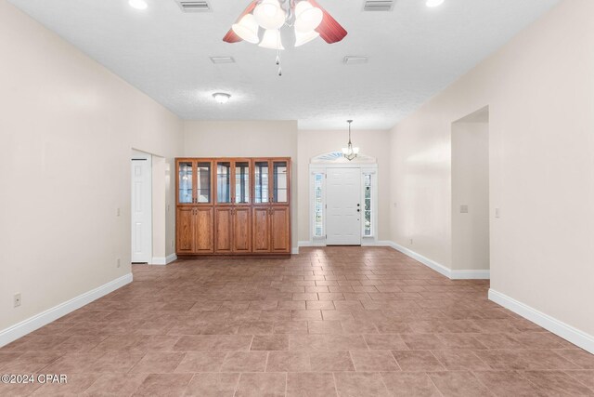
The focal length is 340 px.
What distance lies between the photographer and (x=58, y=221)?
3482 millimetres

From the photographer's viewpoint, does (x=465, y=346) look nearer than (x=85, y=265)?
Yes

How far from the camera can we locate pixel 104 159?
4305 millimetres

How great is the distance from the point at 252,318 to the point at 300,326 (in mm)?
537

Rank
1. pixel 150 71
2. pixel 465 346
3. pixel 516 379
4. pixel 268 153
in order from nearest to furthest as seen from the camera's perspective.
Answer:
pixel 516 379, pixel 465 346, pixel 150 71, pixel 268 153

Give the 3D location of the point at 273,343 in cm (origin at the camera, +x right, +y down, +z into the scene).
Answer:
(-20, 122, 282)

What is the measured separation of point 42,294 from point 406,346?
3432mm

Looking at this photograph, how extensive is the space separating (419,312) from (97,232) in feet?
12.8

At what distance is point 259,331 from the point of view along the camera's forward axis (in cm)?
308

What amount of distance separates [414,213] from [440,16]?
426 centimetres

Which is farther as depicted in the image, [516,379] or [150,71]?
[150,71]

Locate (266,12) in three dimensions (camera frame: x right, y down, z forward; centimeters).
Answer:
(-18, -113, 204)

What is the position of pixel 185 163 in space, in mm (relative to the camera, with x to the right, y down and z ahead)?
(-2278, -718, 6828)

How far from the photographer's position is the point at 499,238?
3.90 metres

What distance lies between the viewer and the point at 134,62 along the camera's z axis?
13.7 ft

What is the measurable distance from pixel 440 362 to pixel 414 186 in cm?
471

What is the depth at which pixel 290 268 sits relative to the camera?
591cm

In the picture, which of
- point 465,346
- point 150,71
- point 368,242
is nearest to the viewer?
point 465,346

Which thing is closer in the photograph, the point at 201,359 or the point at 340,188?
the point at 201,359

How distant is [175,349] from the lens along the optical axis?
272 centimetres

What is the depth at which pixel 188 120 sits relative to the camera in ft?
23.7

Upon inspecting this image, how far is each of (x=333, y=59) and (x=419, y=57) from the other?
1035mm

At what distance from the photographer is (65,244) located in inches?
141
